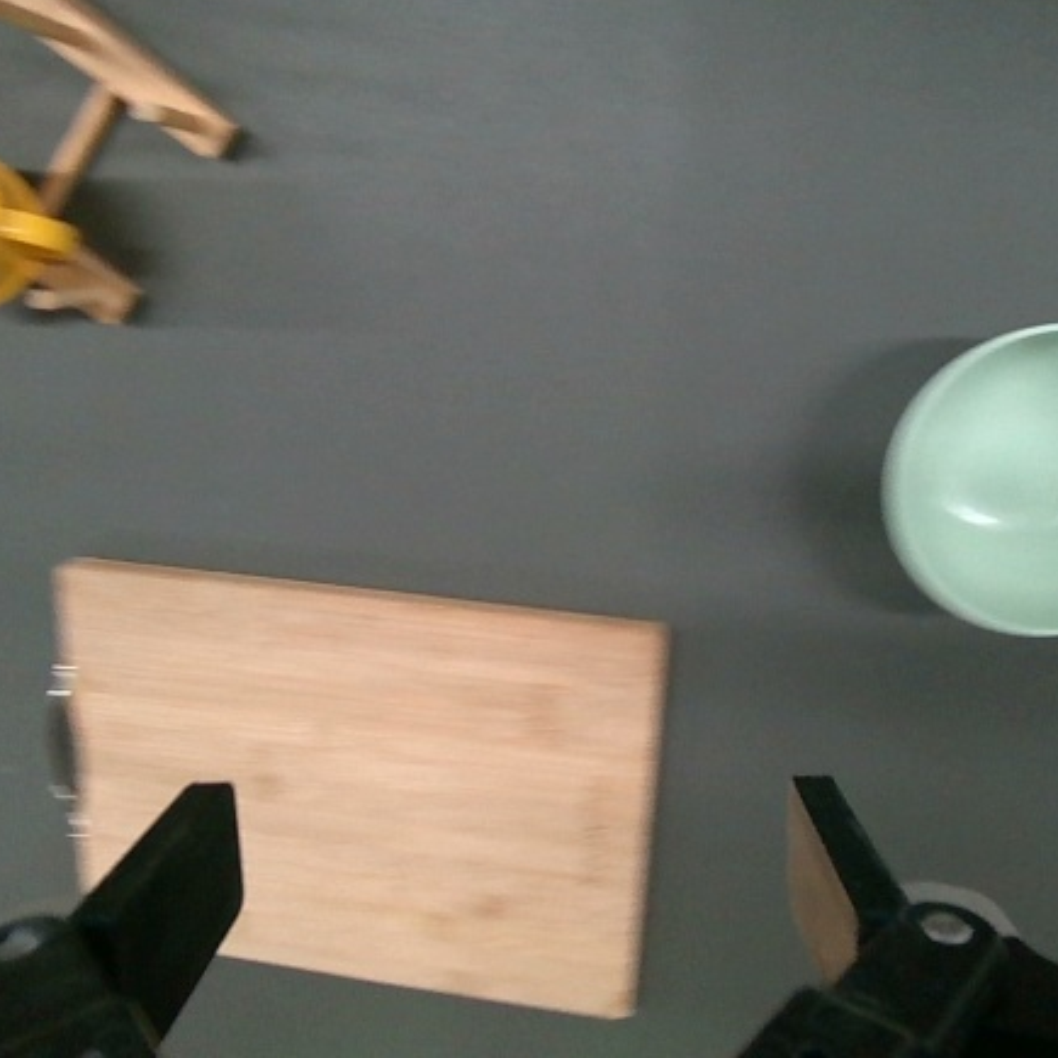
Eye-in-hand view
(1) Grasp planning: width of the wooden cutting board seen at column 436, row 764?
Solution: approx. 0.331 metres
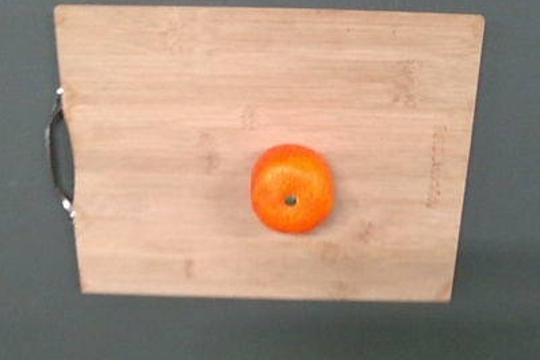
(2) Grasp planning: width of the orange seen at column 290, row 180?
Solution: approx. 0.061 metres
